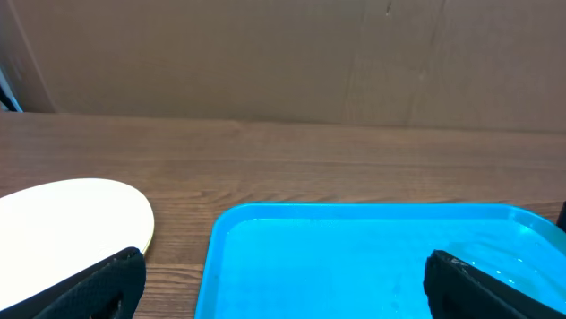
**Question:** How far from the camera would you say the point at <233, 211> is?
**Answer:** 342 millimetres.

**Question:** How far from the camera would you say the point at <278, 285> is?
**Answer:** 273 millimetres.

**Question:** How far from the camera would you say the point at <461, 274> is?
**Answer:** 76 millimetres.

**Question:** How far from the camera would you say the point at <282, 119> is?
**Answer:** 614 millimetres.

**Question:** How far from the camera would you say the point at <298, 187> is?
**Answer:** 414 millimetres.

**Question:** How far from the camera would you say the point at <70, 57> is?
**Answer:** 545 millimetres.

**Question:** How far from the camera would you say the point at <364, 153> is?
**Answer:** 511 millimetres.

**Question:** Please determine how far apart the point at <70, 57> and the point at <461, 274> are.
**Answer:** 685 millimetres.

